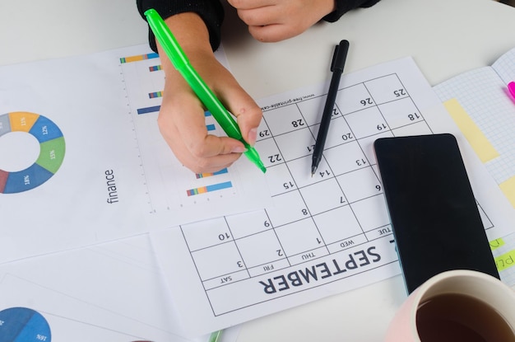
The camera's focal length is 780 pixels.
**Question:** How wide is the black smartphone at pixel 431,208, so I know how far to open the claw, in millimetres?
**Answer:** 66mm

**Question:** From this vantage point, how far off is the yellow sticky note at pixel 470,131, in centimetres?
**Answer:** 64.3cm

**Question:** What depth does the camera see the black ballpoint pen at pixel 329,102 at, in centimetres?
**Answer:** 63.9cm

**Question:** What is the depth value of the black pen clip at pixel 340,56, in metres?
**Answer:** 0.664m

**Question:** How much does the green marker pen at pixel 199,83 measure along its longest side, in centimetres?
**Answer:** 14.1cm

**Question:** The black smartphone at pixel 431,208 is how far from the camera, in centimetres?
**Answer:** 59.6cm

